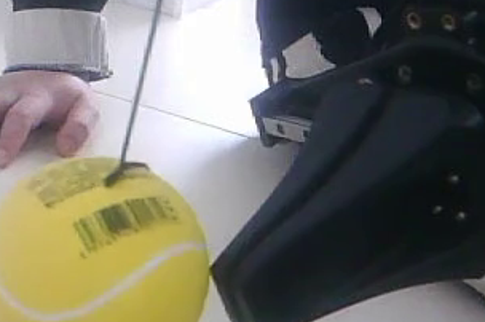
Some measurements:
Edge to edge, the striped sleeve cuff spans 50 mm.
